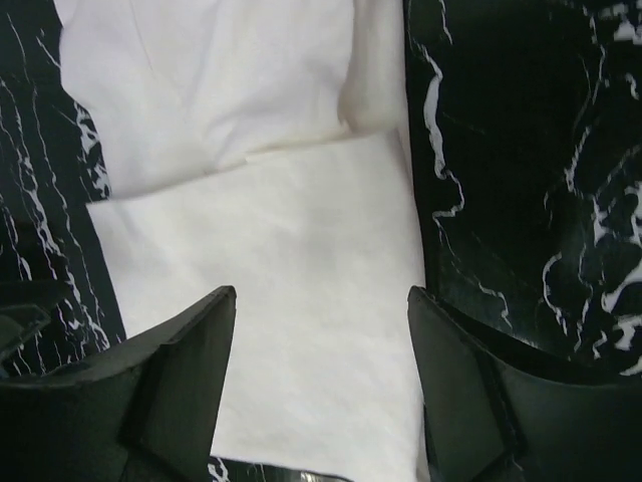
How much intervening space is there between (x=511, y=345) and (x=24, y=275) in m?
0.46

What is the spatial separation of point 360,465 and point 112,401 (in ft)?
0.71

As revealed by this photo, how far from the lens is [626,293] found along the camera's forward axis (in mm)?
177

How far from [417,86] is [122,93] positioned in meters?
0.20

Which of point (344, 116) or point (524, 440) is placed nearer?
point (524, 440)

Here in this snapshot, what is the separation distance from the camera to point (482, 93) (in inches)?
7.24

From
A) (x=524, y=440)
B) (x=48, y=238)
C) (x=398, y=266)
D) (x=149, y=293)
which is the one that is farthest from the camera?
(x=48, y=238)

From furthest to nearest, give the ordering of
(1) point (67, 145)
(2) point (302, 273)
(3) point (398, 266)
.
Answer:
(1) point (67, 145) → (2) point (302, 273) → (3) point (398, 266)

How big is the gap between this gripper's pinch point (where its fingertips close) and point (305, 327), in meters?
0.10

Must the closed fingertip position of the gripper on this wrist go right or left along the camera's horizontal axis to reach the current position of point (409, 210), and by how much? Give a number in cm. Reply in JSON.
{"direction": "right", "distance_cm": 4.5}

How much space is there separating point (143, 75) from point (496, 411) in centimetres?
26.7

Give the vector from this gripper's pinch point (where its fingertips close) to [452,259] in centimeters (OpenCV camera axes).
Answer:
(6.9, -1.2, 5.8)

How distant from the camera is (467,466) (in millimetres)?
87

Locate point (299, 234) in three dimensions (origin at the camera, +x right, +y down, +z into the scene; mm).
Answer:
(-15, -6, 228)

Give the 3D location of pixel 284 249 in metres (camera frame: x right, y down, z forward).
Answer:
(-0.024, 0.002, 0.234)

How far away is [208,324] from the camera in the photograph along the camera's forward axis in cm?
11.2

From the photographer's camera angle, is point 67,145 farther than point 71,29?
Yes

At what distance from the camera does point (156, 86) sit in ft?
0.81

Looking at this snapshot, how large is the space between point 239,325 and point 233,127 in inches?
5.00

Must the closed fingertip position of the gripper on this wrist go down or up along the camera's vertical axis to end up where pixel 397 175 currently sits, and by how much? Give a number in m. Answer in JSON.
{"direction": "up", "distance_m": 0.056}

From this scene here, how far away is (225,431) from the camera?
11.01 inches

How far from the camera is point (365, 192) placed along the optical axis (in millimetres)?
211

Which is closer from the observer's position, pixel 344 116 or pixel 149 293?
pixel 344 116

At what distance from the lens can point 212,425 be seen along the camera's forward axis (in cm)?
11.7

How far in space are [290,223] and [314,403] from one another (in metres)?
0.12

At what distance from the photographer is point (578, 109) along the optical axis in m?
0.17

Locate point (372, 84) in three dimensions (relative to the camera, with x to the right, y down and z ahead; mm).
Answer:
(24, -82, 200)
